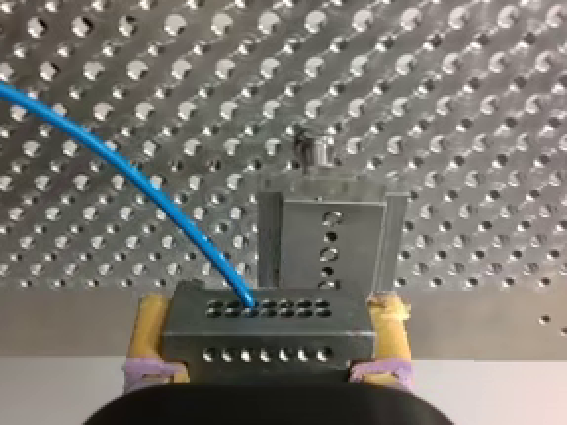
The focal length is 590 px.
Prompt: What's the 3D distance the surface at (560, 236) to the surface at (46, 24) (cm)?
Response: 27.5 centimetres

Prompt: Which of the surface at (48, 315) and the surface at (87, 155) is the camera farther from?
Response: the surface at (48, 315)

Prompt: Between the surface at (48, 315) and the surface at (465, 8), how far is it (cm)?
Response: 28.8 centimetres

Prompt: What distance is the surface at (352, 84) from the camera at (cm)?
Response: 27.2 centimetres

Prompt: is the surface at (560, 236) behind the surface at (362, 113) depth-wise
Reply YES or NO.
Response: YES

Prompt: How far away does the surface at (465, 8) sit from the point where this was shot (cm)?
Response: 25.3 centimetres

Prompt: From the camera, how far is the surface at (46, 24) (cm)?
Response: 25.8 centimetres

